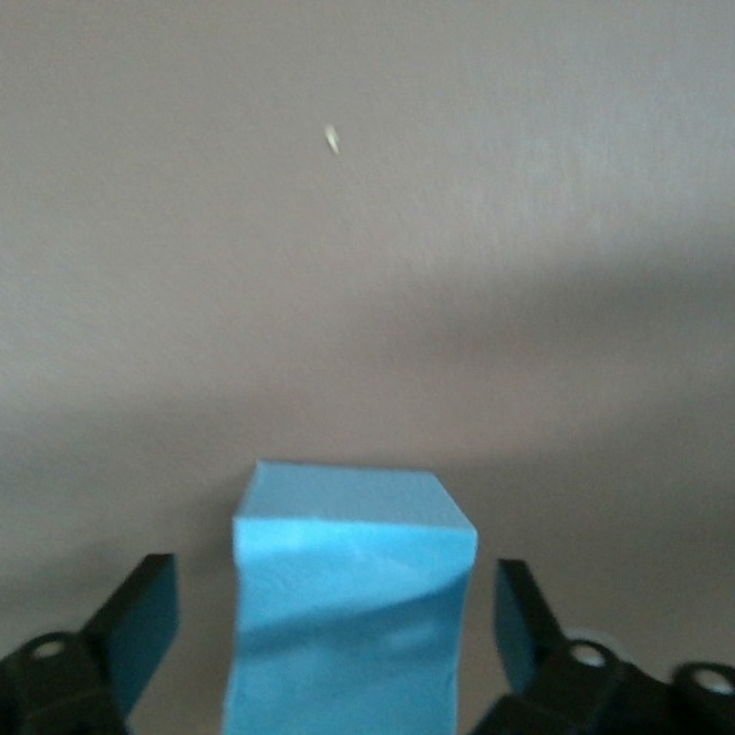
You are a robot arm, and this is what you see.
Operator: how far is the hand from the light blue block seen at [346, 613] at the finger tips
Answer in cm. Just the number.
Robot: 1.9
